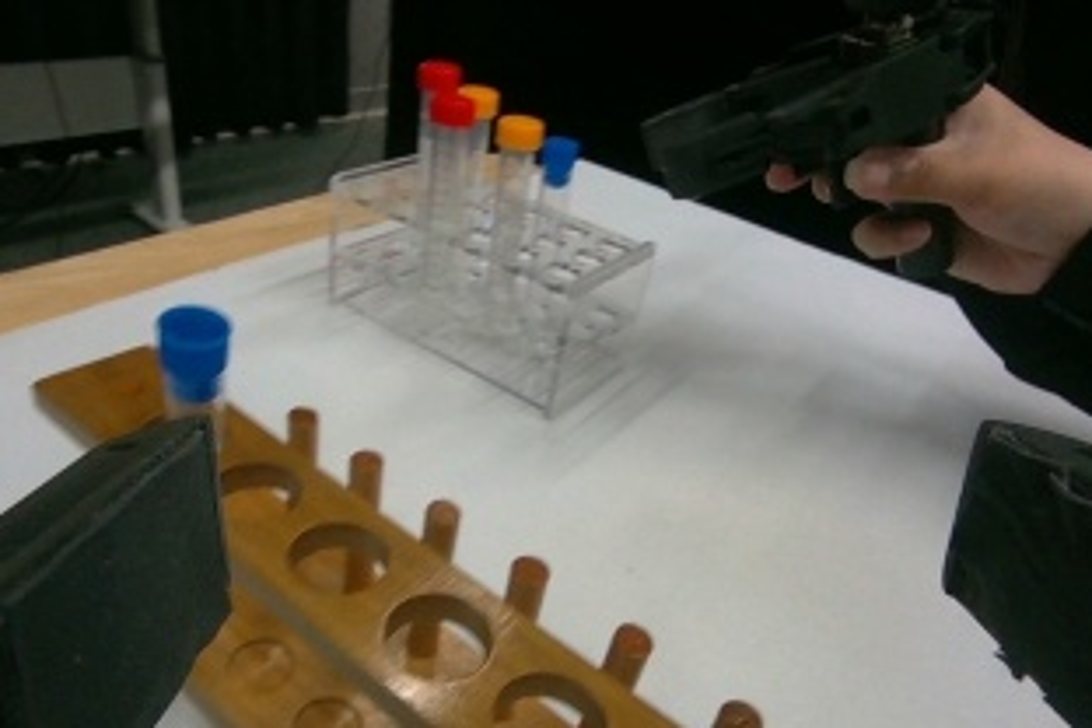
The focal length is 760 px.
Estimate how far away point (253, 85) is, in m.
2.362
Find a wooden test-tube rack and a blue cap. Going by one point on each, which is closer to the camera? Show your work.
Wooden test-tube rack: at (414, 708), depth ≈ 14.4 cm
Blue cap: at (190, 323), depth ≈ 17.6 cm
Depths: 14.4 < 17.6
Closer: wooden test-tube rack
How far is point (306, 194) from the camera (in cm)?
217.6
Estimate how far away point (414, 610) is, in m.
0.170
